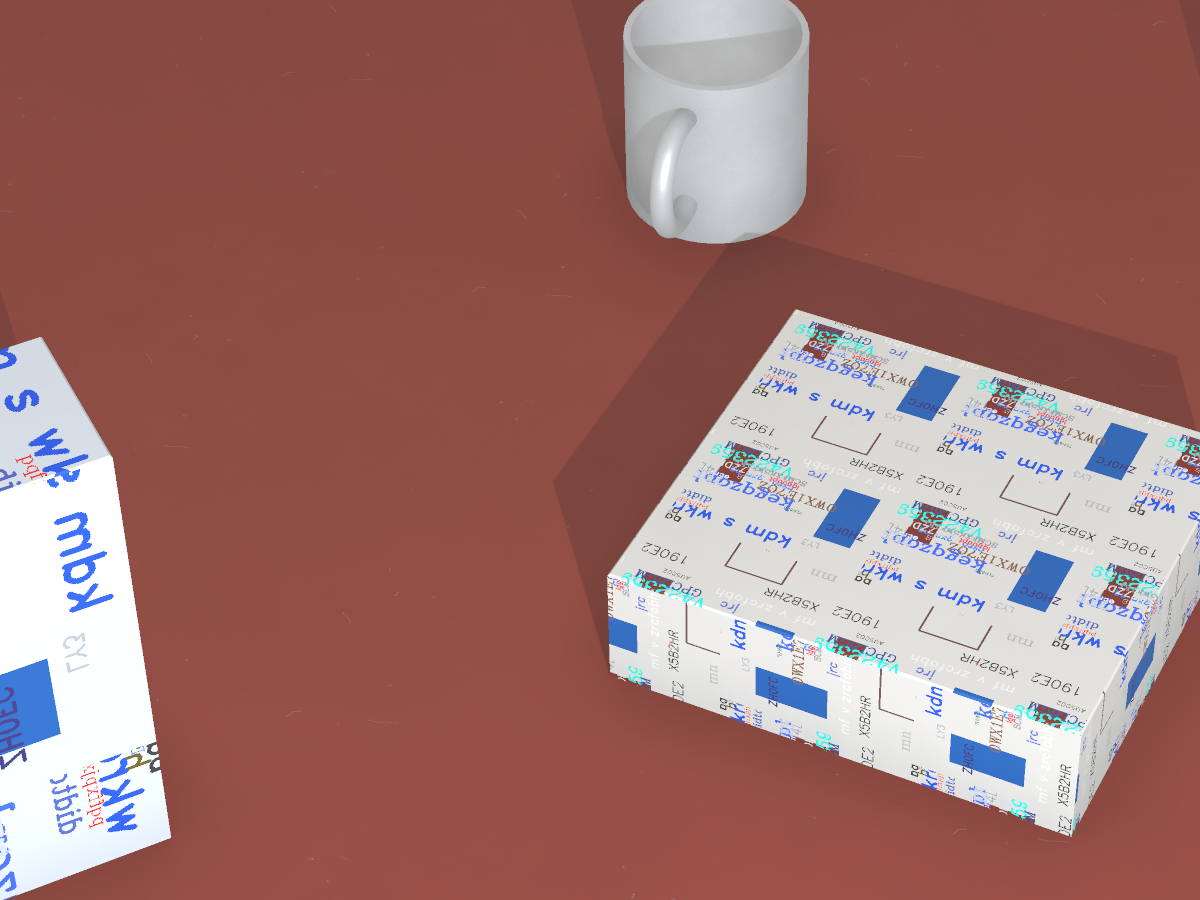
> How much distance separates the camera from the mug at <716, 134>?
156 centimeters
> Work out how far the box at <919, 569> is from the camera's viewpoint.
137 centimeters
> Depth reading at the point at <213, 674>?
141 centimeters
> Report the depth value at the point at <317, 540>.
146 centimeters
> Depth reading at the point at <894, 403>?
143 centimeters
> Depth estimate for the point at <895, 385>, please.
144 centimeters
